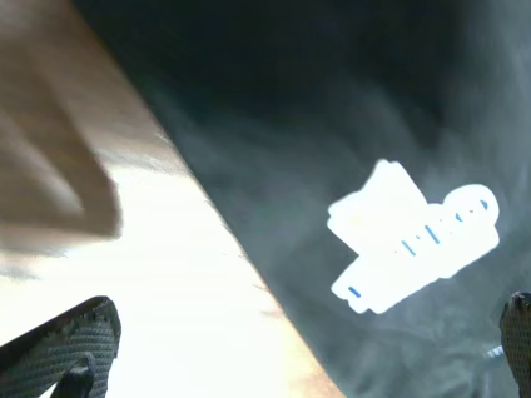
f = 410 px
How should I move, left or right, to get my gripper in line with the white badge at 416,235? right
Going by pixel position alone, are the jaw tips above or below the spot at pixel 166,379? above
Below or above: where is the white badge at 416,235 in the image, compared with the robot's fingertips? above
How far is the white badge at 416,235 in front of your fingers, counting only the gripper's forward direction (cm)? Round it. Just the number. 6
